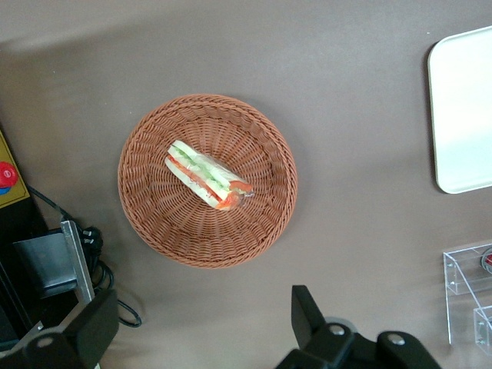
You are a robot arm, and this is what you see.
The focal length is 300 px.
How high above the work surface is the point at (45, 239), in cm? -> Its height is 6.6 centimetres.
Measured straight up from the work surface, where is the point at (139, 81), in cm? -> Its height is 0.0 centimetres.
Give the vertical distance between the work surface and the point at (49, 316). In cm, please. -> It's 8.7 centimetres up.
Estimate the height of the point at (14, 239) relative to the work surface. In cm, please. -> Its height is 7.4 centimetres.
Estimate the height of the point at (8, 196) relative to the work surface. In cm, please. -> Its height is 5.9 centimetres.
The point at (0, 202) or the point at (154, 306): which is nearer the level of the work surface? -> The point at (154, 306) is lower.
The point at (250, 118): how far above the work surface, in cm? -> Its height is 5.9 centimetres.
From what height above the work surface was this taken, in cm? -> The camera is at 52.6 centimetres.
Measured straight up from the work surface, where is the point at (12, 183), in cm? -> It's 4.7 centimetres up.
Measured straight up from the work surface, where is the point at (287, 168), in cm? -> Its height is 5.8 centimetres.
